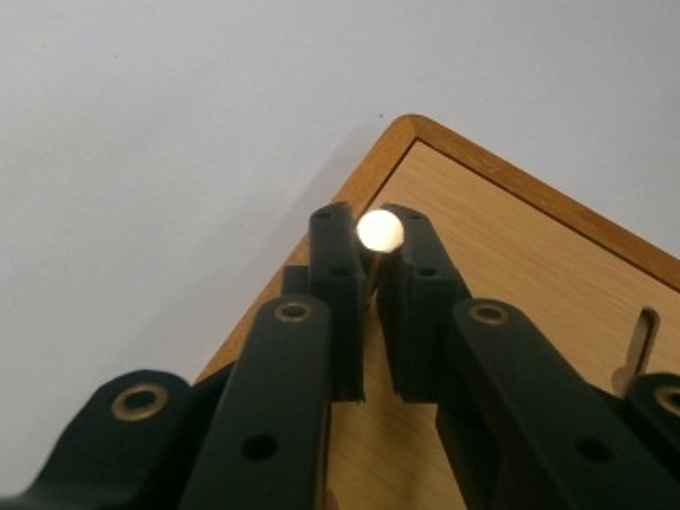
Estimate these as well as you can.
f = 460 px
- range delta the spot at pixel column 283, row 249 minus the spot at pixel column 158, row 470: 0.088 metres.
- the spot at pixel column 86, row 241 depth estimate: 0.131 metres.
- the spot at pixel column 160, row 392 camera depth: 0.062 metres.
- the spot at pixel column 20, row 332 z distance from camera: 0.119 metres.
- 3D distance between the spot at pixel column 86, row 241 and the spot at pixel column 158, row 470: 0.100 metres.
- the spot at pixel column 610, row 71 range from camera: 0.191 metres.
- viewer distance to the spot at pixel column 489, row 215: 0.126 metres.
- distance the spot at pixel column 283, row 249 to the spot at pixel column 20, row 332: 0.073 metres.
